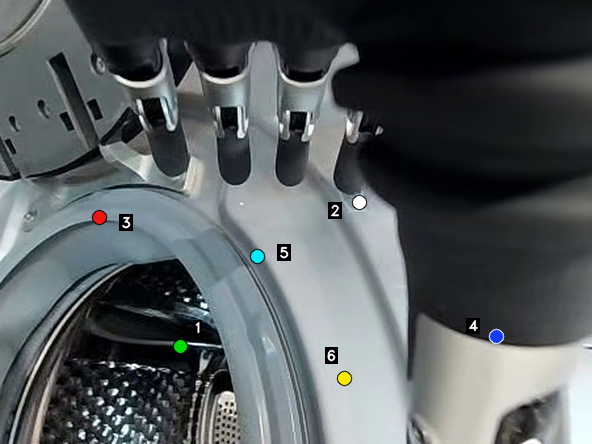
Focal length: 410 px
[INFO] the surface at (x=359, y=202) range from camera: 18.1 cm
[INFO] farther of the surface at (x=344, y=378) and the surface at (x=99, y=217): the surface at (x=99, y=217)
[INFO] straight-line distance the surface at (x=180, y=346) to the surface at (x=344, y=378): 52.4 cm
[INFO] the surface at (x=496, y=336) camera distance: 6.0 cm
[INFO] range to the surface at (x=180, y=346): 61.8 cm
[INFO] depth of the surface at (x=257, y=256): 20.0 cm
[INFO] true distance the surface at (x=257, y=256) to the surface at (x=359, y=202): 5.6 cm
